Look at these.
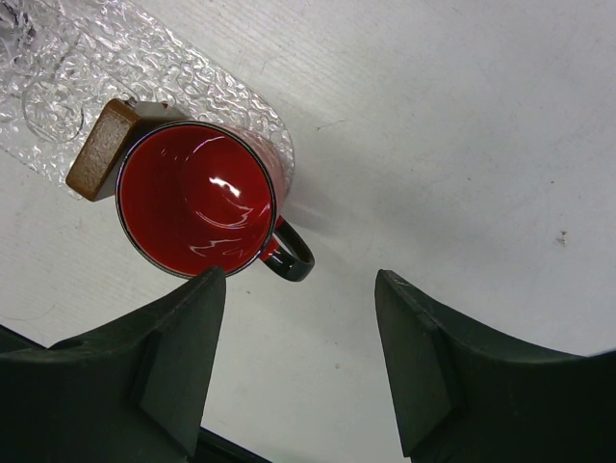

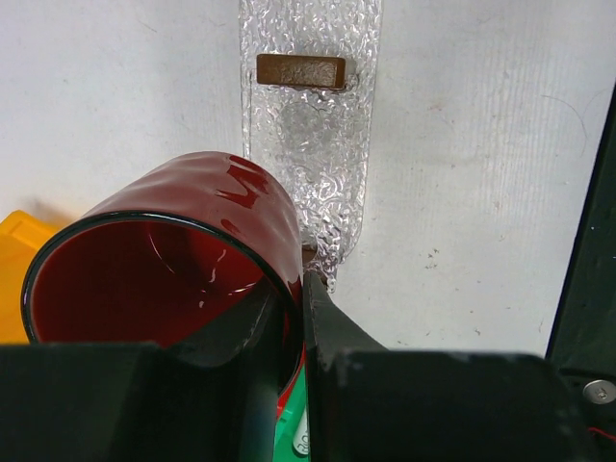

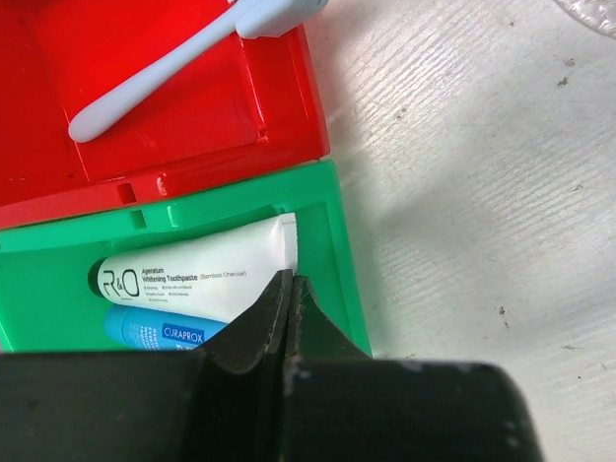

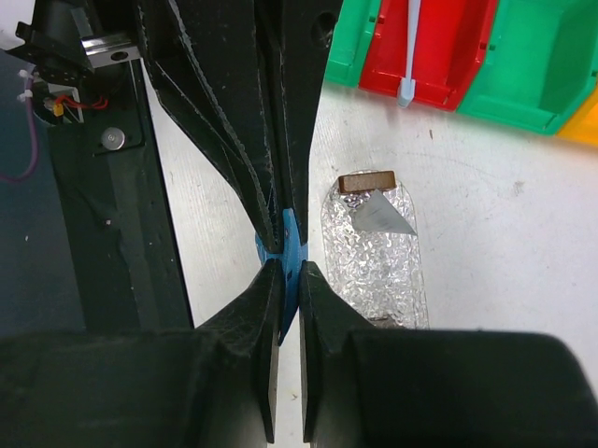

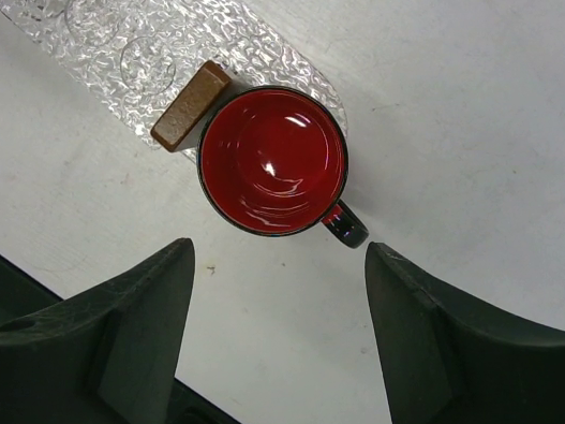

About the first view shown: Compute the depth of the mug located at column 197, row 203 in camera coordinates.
28.3 centimeters
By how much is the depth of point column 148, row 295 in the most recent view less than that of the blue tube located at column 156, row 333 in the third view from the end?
10.5 centimeters
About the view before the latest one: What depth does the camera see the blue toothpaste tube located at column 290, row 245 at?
12.9 centimeters
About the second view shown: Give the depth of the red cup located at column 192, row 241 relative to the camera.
17.7 centimeters
